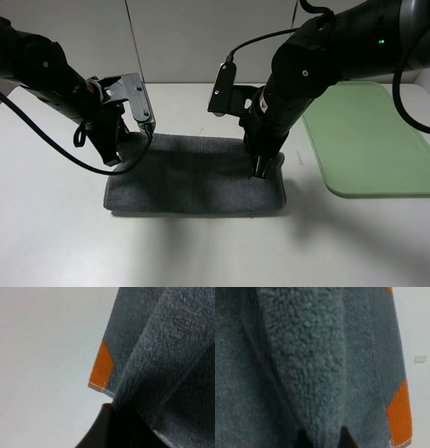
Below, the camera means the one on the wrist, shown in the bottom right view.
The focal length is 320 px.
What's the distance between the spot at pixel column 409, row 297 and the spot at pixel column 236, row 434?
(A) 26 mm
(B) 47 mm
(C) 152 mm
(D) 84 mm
(C)
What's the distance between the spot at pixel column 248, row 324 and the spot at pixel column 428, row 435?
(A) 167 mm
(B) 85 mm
(B)
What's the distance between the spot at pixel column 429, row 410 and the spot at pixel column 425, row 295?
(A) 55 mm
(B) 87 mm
(B)
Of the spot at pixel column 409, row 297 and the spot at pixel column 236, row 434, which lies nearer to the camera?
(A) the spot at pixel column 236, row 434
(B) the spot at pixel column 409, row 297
(A)
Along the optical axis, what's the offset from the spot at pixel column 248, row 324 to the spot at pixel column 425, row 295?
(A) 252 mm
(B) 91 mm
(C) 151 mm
(B)
